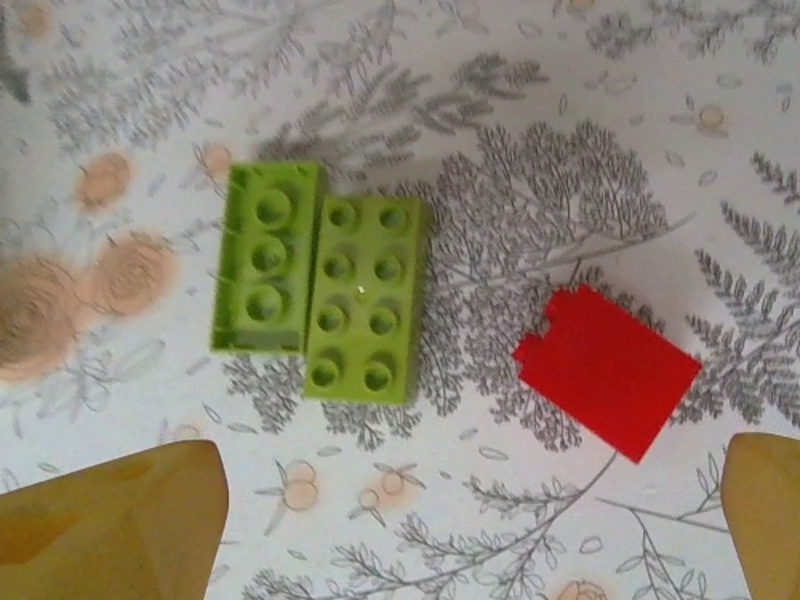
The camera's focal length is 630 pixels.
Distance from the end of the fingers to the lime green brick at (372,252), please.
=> Roughly 4.3 in.
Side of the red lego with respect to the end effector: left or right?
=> Right.
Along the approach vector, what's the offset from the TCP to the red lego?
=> Roughly 2.7 in.
